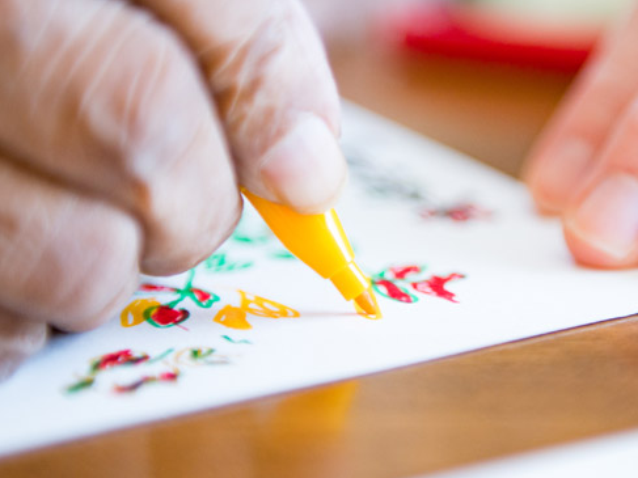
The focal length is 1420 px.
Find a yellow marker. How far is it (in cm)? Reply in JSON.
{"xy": [320, 249], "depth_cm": 18.4}
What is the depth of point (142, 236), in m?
0.169
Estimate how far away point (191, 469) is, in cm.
14.9
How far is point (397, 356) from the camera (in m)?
0.173
